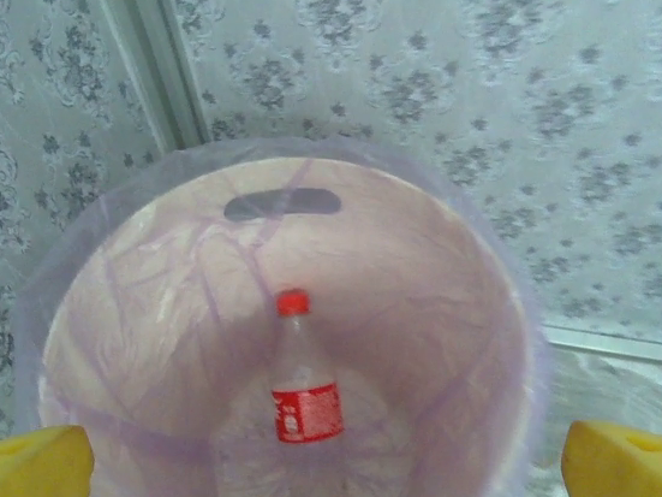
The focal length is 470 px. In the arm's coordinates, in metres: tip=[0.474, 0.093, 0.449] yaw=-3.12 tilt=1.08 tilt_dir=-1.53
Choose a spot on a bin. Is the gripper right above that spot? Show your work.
Bin: at (457, 285)
Going straight down, the gripper lands: below the picture
Offset right in the picture ≈ 0.083 m
Offset up in the picture ≈ 0.156 m
Picture right, in the arm's axes = (cos(yaw), sin(yaw)) = (cos(-3.12), sin(-3.12)) = (-1.000, -0.022)
Picture up, in the arm's axes = (-sin(yaw), cos(yaw)) = (0.022, -1.000)
Move = offset right * picture right + offset up * picture up = 0.083 * (-1.000, -0.022) + 0.156 * (0.022, -1.000) = (-0.080, -0.158) m
Target = tip + move = (0.474, 0.093) + (-0.080, -0.158) = (0.394, -0.065) m
Length of the move = sqrt((-0.080)^2 + (-0.158)^2) = 0.177 m
Lined up (within 0.02 m)? 0.177 >= 0.02, so no
